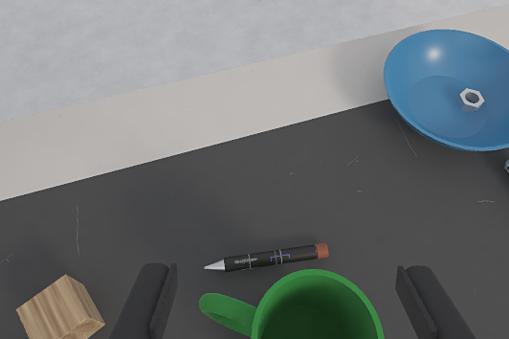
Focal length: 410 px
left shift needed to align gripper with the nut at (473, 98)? No.
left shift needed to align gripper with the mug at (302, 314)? No.
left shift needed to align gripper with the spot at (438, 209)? No.
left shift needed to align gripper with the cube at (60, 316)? Yes.
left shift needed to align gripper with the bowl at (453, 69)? No.
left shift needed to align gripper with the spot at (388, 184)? No.
